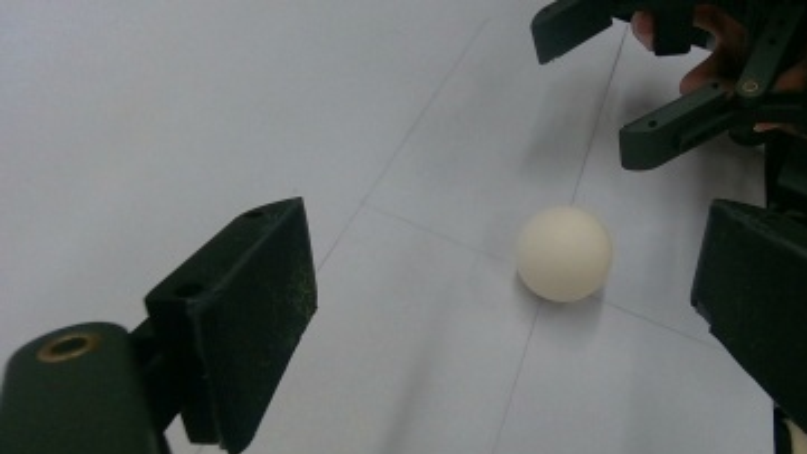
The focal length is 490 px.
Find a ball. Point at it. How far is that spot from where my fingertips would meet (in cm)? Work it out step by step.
Where the fingertips would meet: at (494, 247), depth ~ 10.8 cm
Ball: at (566, 253), depth ~ 19.0 cm
Ahead = object depth - fingertip depth = 19.0 - 10.8 = 8.2 cm
Right of the fingertips ~ 3.2 cm
Down from the fingertips ~ -0.1 cm
Distance = sqrt(ahead**2 + right**2 + down**2) = sqrt(8.2**2 + 3.2**2 + (-0.1)**2) = 8.8 cm
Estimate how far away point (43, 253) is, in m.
0.182
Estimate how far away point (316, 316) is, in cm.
19.0
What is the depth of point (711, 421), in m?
0.197
